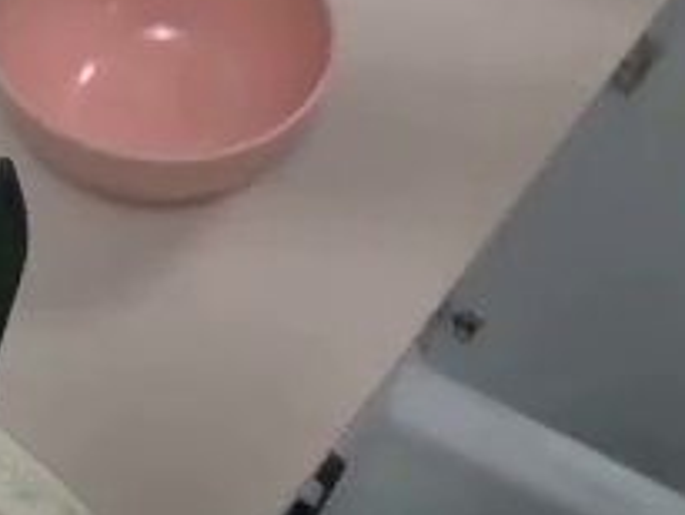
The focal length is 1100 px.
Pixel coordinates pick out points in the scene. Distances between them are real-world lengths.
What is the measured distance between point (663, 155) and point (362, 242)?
0.393m

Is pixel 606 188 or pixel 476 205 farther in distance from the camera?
pixel 606 188

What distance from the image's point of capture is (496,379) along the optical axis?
112.8 centimetres

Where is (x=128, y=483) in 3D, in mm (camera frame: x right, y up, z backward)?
(-76, -80, -387)

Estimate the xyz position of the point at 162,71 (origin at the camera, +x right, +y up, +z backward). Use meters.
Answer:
(-0.080, 0.083, -0.484)

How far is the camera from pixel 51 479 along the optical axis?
38.0 cm

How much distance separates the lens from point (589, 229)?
2.879 feet

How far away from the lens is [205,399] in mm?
409

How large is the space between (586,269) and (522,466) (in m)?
0.397

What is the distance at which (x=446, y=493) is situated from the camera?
1203 mm

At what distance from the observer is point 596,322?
97.0 centimetres

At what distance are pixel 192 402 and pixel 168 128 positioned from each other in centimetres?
12.7

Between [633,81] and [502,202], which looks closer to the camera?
[502,202]

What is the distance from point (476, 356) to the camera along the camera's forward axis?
1.108m

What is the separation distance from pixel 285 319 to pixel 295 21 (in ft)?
0.443

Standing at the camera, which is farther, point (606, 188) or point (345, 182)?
point (606, 188)

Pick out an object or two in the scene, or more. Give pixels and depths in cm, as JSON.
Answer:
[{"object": "pink bowl", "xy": [158, 48], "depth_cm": 48.9}, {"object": "white knife", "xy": [41, 506], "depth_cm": 37.2}]

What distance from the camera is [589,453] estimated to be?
127.3 cm
